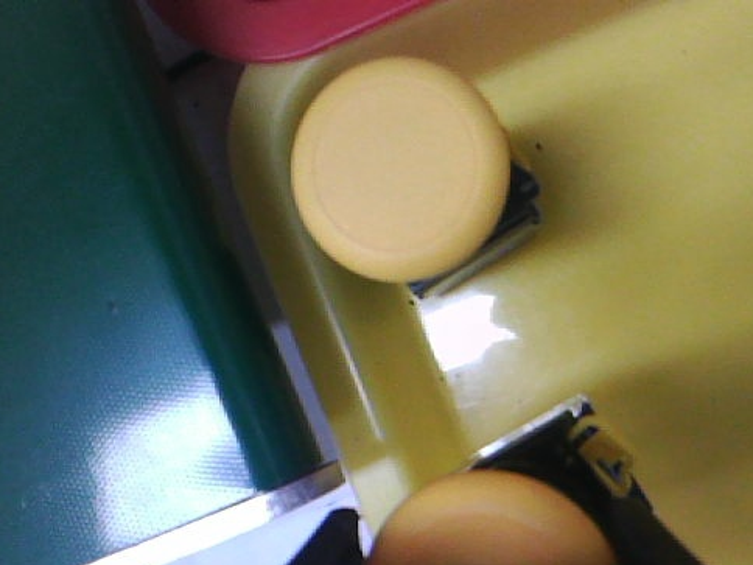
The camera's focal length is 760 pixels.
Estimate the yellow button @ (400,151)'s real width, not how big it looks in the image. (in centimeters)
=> 3.9 cm
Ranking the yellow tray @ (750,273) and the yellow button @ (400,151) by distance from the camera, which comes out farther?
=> the yellow tray
